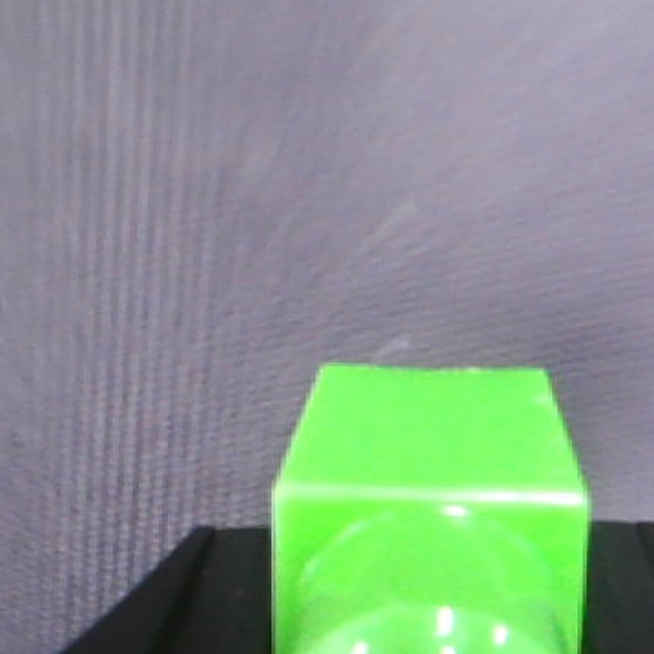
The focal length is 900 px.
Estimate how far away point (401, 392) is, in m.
0.113
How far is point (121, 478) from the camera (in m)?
0.149
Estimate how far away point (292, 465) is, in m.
0.093
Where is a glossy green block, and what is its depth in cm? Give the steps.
Location: (432, 498)
Edges: (273, 583), (583, 591)
Size in pixels = √((583 − 273)² + (591 − 583)²) = 310 px
Actual size ≈ 3.0 cm
Distance = focal length × actual size / size in pixels = 900 × 3.0 / 310 = 8.7 cm
